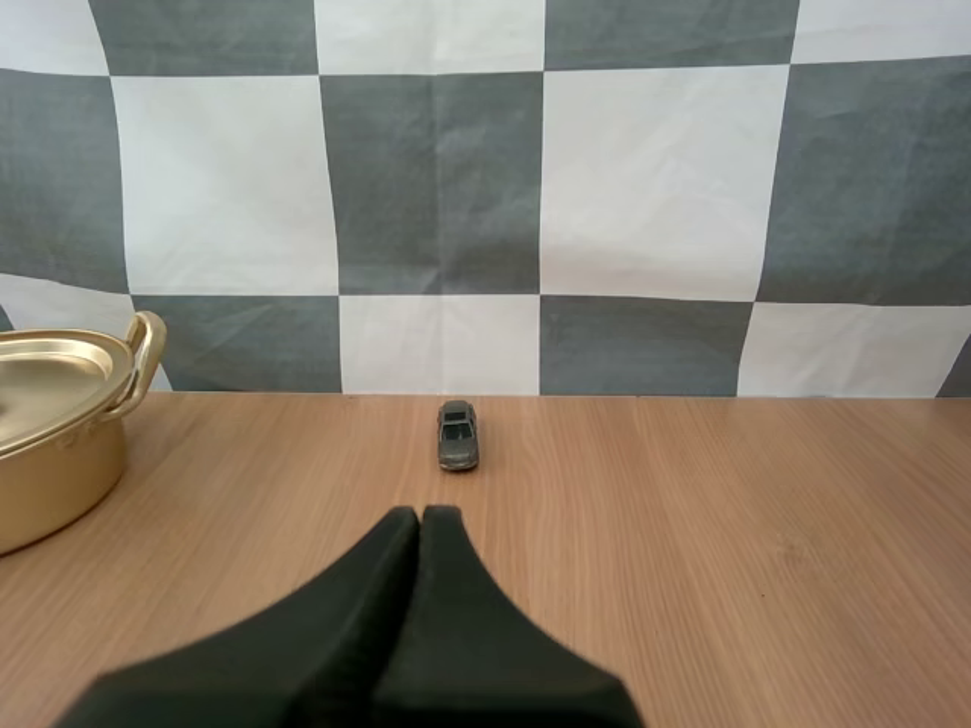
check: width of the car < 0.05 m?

Yes

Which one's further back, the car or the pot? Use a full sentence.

Between the pot and the car, the one that lies farther from the camera is the car.

